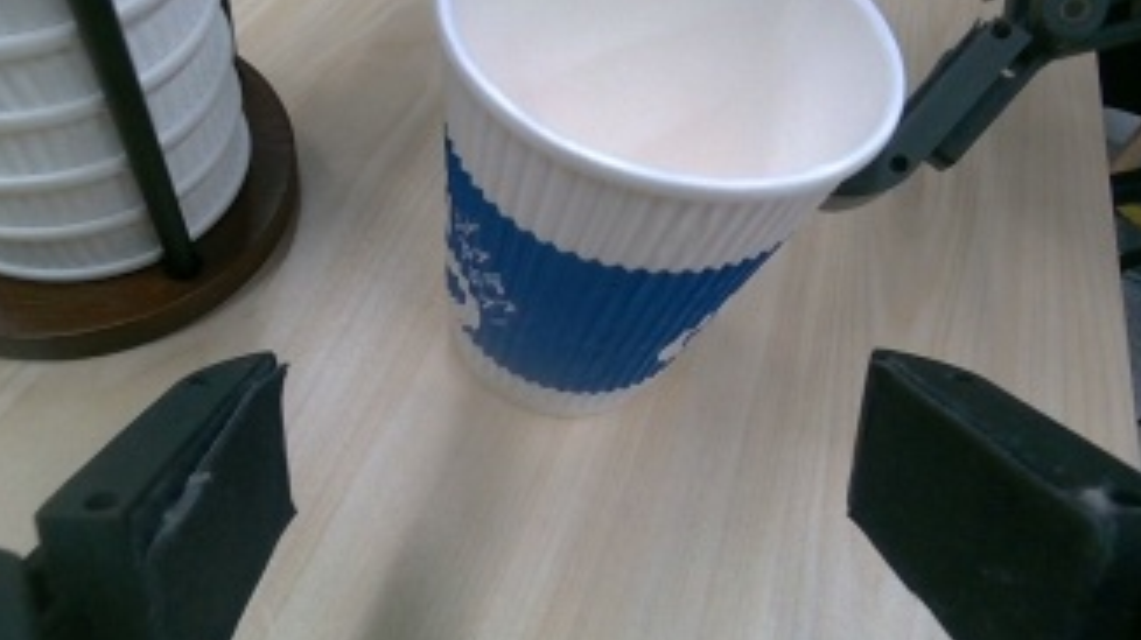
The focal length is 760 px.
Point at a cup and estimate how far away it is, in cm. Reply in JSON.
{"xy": [673, 71], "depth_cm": 16.0}
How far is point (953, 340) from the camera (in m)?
0.220
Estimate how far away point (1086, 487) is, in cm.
6.2
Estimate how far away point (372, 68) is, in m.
0.242
